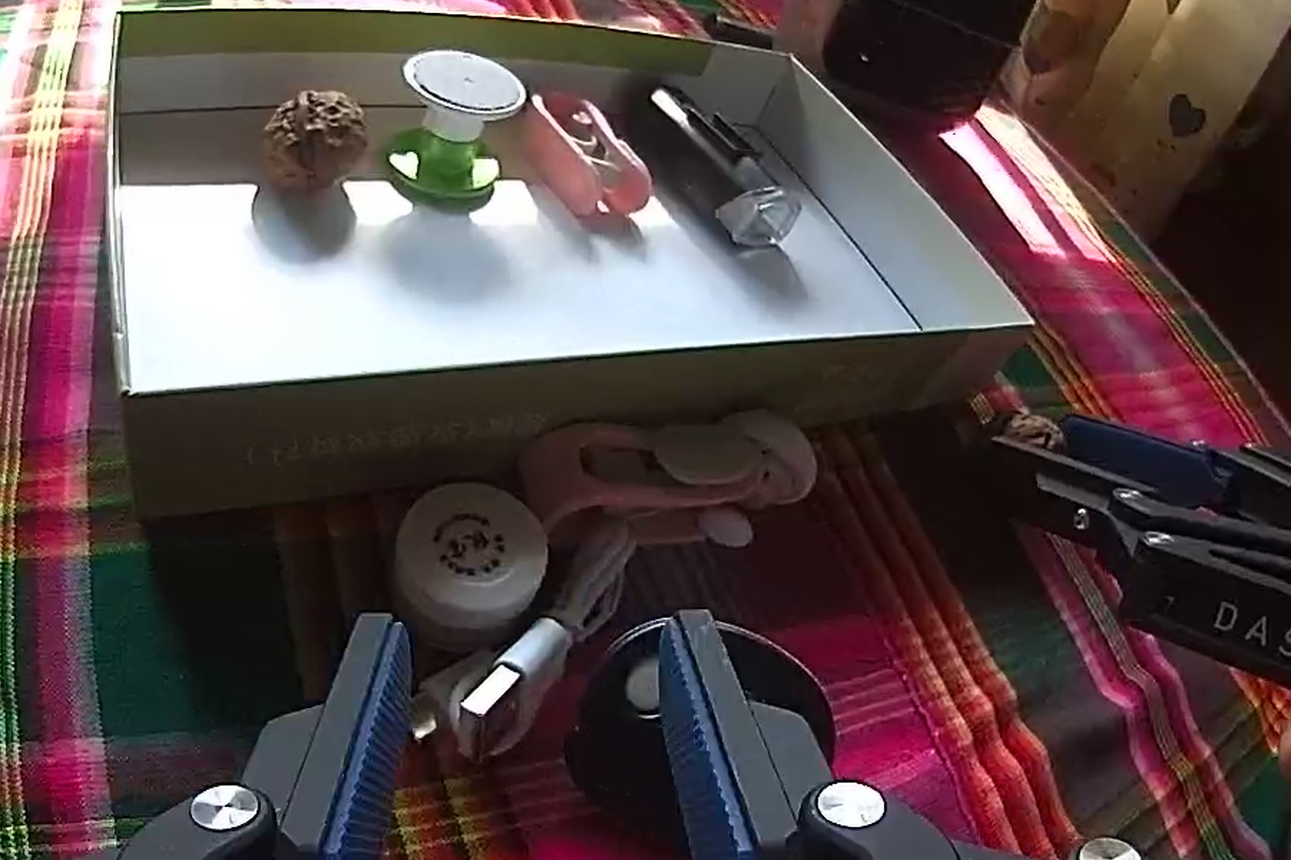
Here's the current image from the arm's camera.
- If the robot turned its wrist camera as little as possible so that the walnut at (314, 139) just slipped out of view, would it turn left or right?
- Right
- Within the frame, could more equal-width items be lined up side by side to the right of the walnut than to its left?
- Yes
